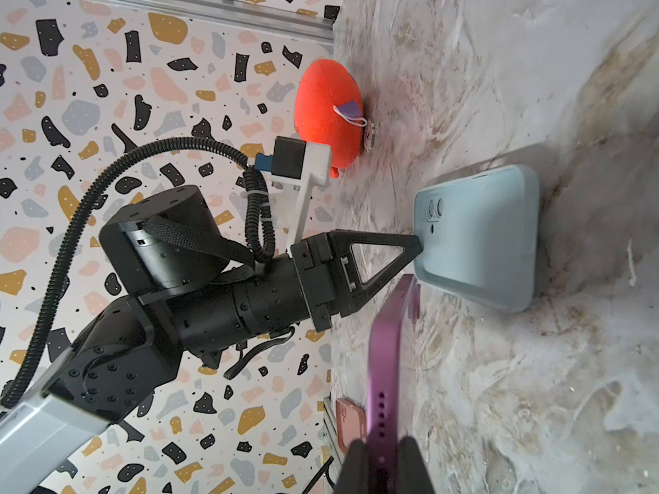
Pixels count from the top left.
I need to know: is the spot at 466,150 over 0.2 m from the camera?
Yes

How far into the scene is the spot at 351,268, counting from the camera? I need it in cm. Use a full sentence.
The spot at 351,268 sits 30.2 cm from the camera.

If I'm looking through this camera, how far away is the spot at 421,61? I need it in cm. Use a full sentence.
The spot at 421,61 sits 33.4 cm from the camera.

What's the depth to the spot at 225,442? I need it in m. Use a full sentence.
Seen from the camera, the spot at 225,442 lies at a depth of 0.781 m.

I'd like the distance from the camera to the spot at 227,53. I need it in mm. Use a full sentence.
From where the picture was taken, the spot at 227,53 is about 764 mm away.

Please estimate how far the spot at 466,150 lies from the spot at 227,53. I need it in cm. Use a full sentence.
From the spot at 466,150 to the spot at 227,53 it is 65.5 cm.

